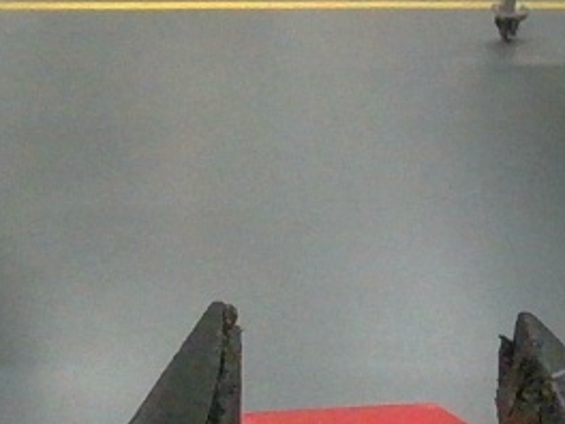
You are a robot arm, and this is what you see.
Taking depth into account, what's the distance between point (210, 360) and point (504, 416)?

approximately 2.8cm

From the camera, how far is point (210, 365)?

approximately 8.2cm

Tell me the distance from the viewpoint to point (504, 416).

approximately 8.2cm

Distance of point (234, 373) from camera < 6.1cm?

nope

